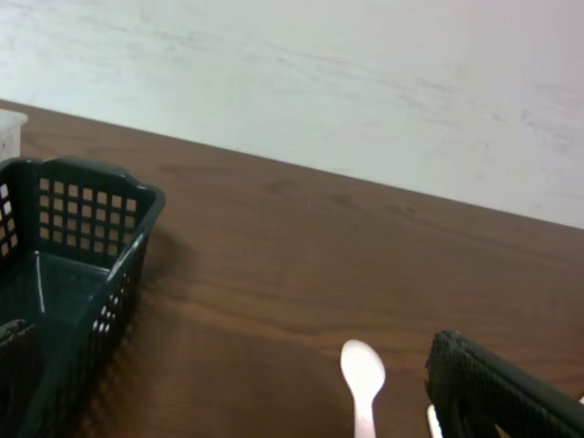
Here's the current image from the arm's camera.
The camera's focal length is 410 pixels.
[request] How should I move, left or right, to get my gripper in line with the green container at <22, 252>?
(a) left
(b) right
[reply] a
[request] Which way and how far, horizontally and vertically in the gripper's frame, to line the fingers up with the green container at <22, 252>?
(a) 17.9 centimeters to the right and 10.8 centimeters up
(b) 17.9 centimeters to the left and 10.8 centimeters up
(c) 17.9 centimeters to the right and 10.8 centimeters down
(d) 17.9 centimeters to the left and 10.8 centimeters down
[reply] d
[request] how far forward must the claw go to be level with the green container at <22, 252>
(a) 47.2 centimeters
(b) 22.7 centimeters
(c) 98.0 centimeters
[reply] b
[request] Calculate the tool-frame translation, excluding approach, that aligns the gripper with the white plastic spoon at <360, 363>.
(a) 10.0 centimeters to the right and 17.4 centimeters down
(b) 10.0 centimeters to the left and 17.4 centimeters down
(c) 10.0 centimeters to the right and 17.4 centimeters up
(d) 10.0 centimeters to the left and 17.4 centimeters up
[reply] a
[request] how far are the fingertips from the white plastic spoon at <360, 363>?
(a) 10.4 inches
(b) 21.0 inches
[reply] a
